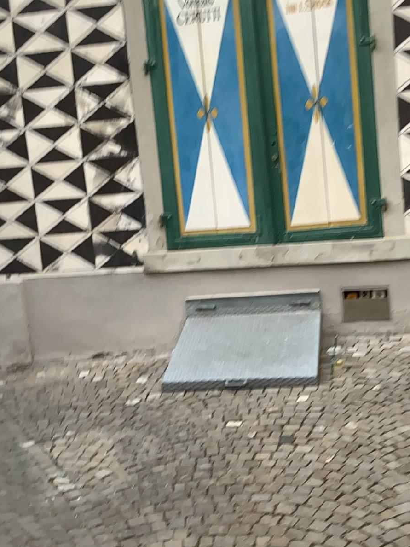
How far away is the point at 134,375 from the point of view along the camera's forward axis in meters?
5.03

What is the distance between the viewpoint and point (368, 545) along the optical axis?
2697mm

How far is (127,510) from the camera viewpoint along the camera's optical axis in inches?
127

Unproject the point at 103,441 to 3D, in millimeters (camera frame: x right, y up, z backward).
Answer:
(-545, -901, -4007)

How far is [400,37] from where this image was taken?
4.87m

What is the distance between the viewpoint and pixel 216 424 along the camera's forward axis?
158 inches

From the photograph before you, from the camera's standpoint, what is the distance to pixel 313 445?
359 centimetres

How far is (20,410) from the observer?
4.60m

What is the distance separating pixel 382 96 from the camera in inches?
192

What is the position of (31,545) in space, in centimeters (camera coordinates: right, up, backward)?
(-69, -108, -300)

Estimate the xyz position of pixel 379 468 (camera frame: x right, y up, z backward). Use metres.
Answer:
(0.77, -0.86, -3.24)

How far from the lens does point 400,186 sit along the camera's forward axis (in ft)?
16.2
